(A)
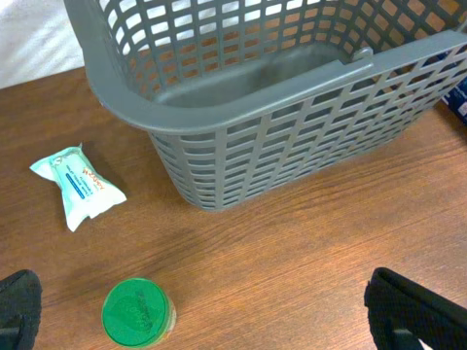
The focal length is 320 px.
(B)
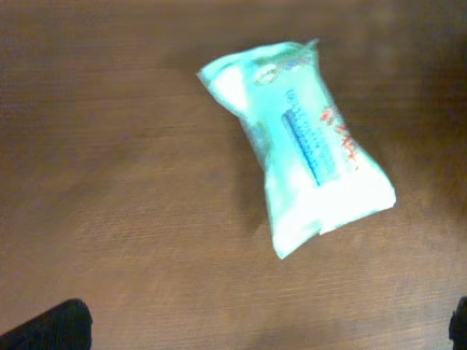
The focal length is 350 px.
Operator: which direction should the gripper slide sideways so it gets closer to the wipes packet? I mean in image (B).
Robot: Right.
